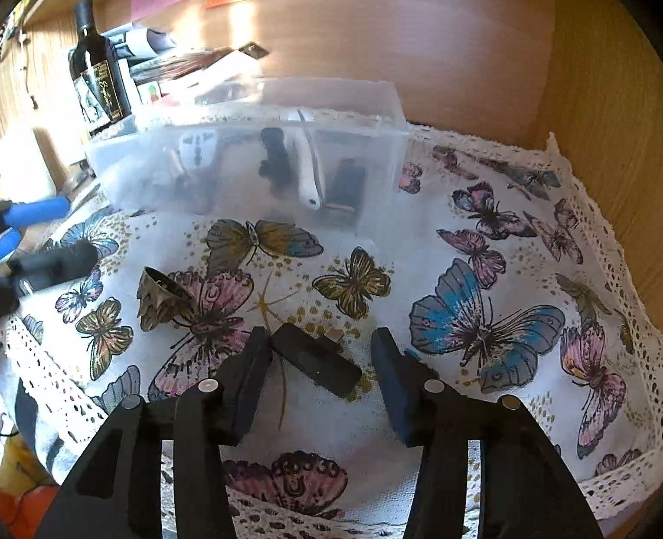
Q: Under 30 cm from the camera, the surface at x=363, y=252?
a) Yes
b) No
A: a) Yes
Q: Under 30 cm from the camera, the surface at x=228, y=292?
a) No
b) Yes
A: b) Yes
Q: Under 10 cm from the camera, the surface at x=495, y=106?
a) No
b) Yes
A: a) No
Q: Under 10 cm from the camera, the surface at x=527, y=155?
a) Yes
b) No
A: b) No
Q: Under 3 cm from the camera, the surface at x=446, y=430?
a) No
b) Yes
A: a) No
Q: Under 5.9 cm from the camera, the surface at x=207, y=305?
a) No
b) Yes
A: a) No
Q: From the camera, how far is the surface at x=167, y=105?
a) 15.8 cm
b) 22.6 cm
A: b) 22.6 cm
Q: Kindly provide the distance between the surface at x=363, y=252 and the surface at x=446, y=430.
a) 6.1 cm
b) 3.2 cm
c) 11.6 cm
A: c) 11.6 cm
